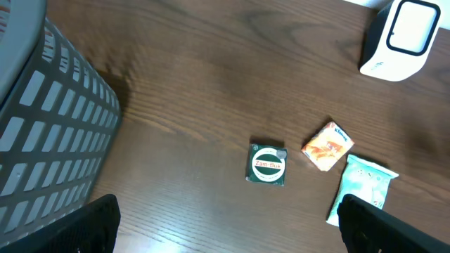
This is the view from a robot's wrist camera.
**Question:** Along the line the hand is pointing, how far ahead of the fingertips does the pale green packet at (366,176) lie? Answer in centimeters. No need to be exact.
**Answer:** Approximately 24 centimeters.

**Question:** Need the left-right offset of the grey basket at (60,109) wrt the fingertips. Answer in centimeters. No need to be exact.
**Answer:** Left 15 centimeters.

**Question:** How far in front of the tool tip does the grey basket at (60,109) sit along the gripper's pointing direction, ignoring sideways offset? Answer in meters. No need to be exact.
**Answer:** Approximately 0.12 meters.

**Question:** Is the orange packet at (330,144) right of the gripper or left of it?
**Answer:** Right.

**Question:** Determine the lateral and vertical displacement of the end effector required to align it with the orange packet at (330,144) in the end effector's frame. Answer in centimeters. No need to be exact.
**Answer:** Right 18 centimeters; down 13 centimeters.

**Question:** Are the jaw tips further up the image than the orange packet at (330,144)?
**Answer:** No.

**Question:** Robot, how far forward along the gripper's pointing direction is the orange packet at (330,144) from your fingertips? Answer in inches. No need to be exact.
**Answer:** Approximately 11 inches.

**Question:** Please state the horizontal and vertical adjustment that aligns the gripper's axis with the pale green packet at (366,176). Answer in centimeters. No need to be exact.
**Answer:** Right 24 centimeters; down 18 centimeters.

